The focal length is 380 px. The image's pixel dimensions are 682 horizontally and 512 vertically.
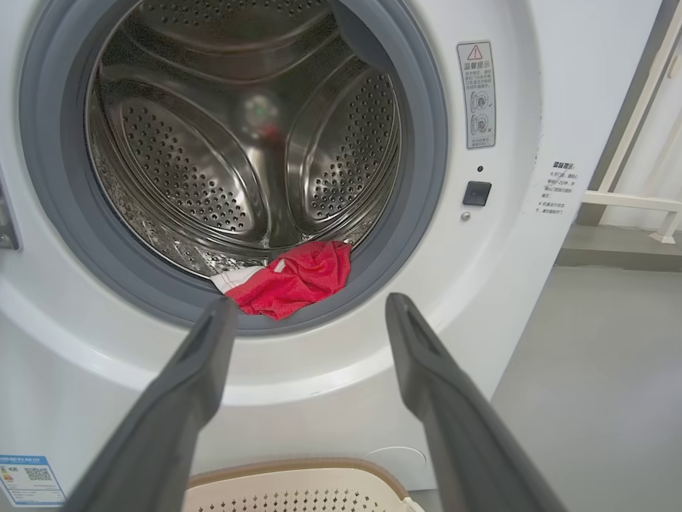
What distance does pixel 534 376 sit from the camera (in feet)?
2.807

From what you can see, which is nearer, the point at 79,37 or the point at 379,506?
the point at 79,37

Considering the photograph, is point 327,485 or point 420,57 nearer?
point 420,57

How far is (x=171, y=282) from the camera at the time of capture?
0.364 metres

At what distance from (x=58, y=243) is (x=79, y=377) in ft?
0.420

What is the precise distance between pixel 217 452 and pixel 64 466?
19.2 cm

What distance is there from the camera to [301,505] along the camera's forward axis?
15.51 inches

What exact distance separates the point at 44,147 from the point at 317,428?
0.340 meters

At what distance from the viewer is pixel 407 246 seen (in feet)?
1.166

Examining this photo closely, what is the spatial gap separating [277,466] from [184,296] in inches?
8.00

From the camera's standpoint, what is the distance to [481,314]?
1.259 ft

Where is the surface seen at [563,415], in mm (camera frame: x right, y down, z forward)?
(454, 325, 769)

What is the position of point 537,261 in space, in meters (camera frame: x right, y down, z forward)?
(0.185, 0.005, 0.363)

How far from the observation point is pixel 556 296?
117.1cm

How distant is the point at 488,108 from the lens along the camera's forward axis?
30.5 cm

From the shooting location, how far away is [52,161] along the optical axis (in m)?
0.272
